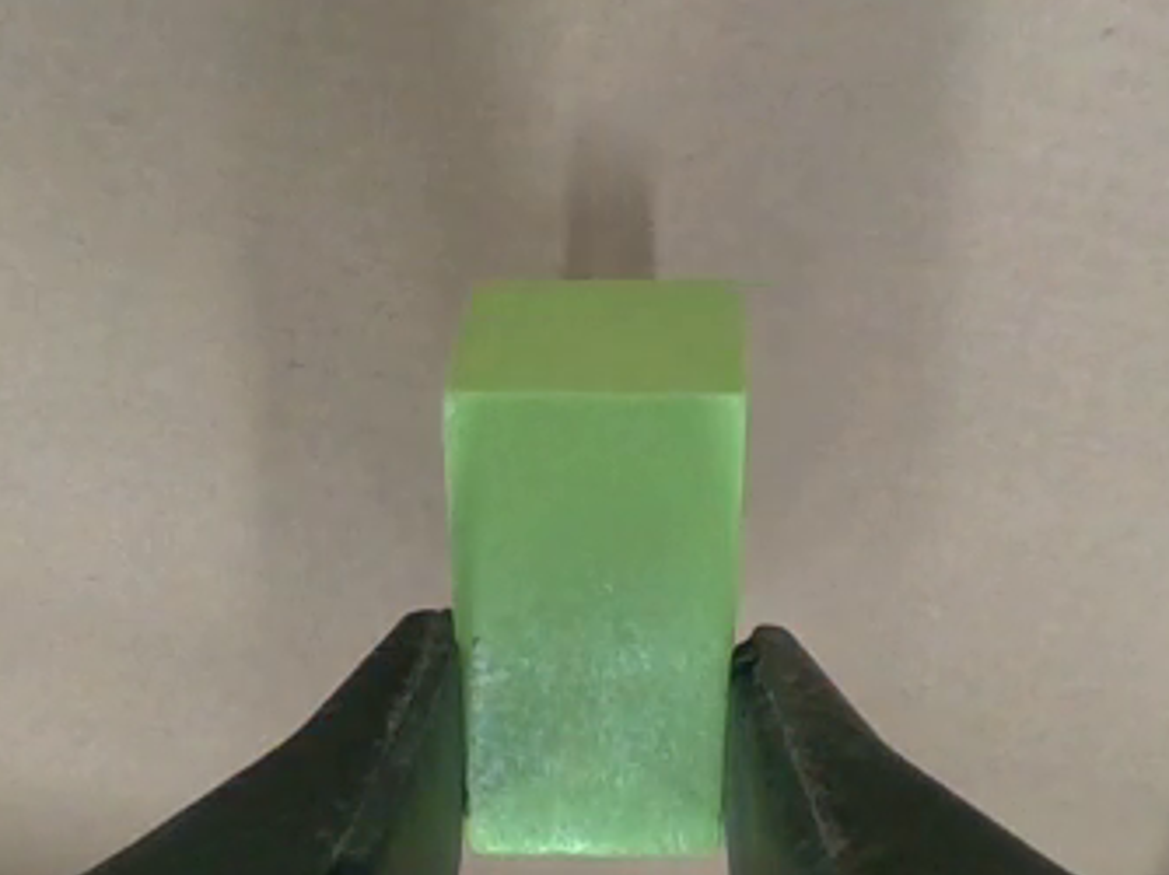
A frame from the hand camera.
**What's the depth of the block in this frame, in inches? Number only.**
5

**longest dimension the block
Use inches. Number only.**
2

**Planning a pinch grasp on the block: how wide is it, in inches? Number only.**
1

